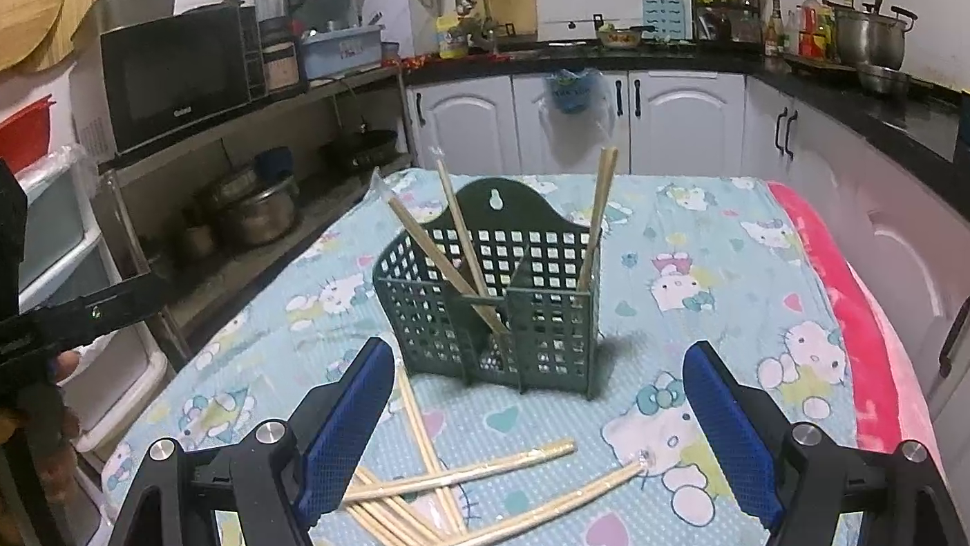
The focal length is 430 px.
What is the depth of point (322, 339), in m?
0.414
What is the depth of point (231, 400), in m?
0.325
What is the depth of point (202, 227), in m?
0.878
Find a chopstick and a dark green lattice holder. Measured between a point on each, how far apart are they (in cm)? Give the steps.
Chopstick: at (575, 500), depth ≈ 24.1 cm
Dark green lattice holder: at (528, 250), depth ≈ 35.6 cm
Offset in the image plane ≈ 16.6 cm
Depth offset = 35.6 − 24.1 = 11.5 cm
Straight-line distance = √(offset in the image plane² + depth offset²) = √(16.6² + 11.5²) = 20.2 cm
